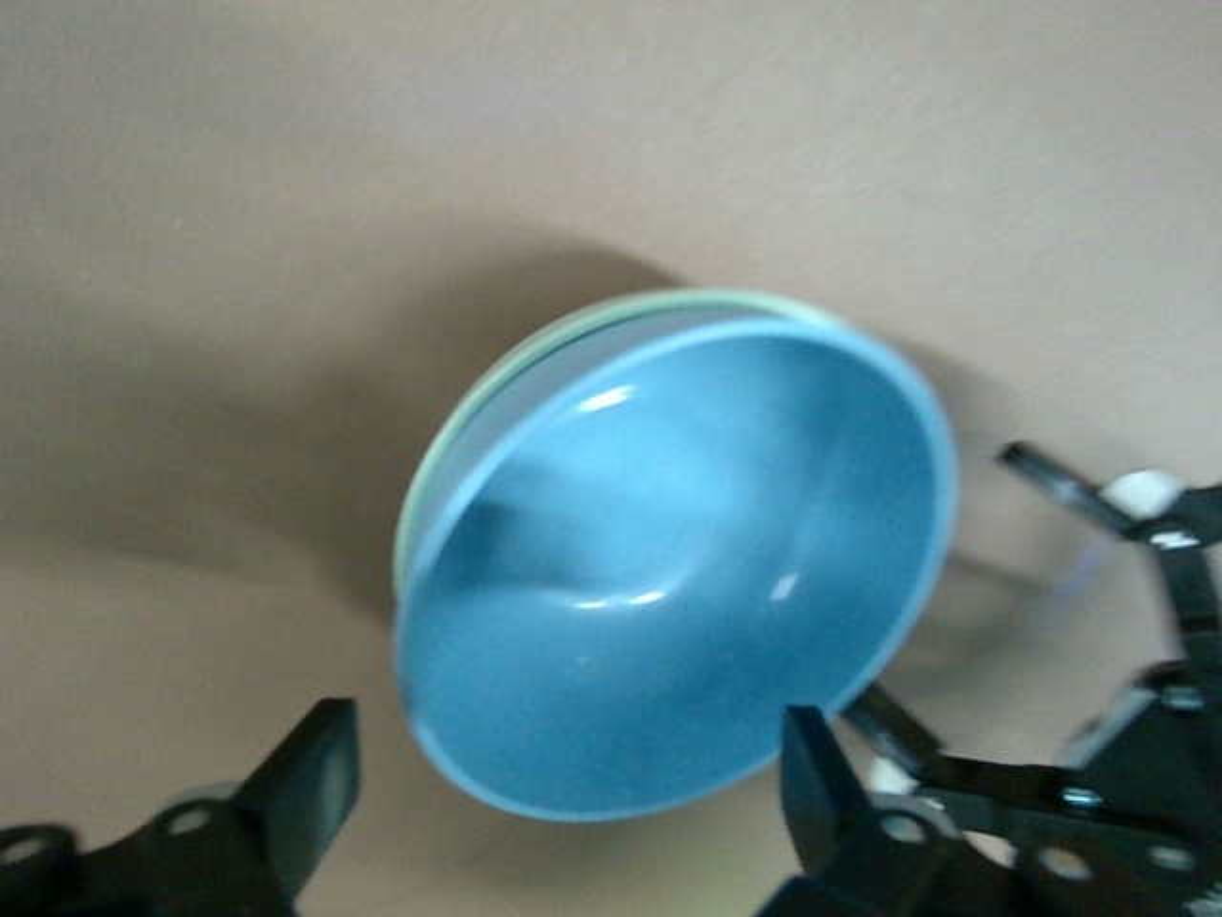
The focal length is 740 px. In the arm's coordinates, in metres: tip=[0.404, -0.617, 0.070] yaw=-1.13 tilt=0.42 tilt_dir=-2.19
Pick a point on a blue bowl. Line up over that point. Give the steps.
Blue bowl: pixel (676, 520)
Going straight down, the gripper lands at: (543, 616)
Gap right in the image ~ 0.042 m
Gap up in the image ~ 0.019 m
Image right, in the arm's axes = (cos(yaw), sin(yaw)) = (cos(-1.13), sin(-1.13)) = (0.427, -0.904)
Image up, in the arm's axes = (-sin(yaw), cos(yaw)) = (0.904, 0.427)
Move = gap right * image right + gap up * image up = 0.042 * (0.427, -0.904) + 0.019 * (0.904, 0.427) = (0.035, -0.030) m
Target = tip + move = (0.404, -0.617) + (0.035, -0.030) = (0.439, -0.647) m
Length of the move = sqrt(0.035**2 + (-0.030)**2) = 0.046 m
Lined up to begin with (within 0.02 m)? 0.046 >= 0.02, so no
